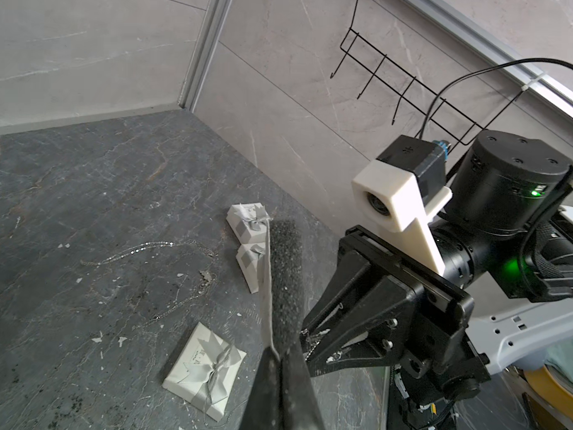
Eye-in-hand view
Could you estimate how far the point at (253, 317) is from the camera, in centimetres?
about 43.6 centimetres

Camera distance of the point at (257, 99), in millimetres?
about 751 millimetres

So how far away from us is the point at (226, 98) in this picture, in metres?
about 0.780 metres

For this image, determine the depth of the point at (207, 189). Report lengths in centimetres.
about 58.4 centimetres

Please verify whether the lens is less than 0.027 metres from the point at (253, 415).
no

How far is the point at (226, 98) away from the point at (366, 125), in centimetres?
about 39.4 centimetres

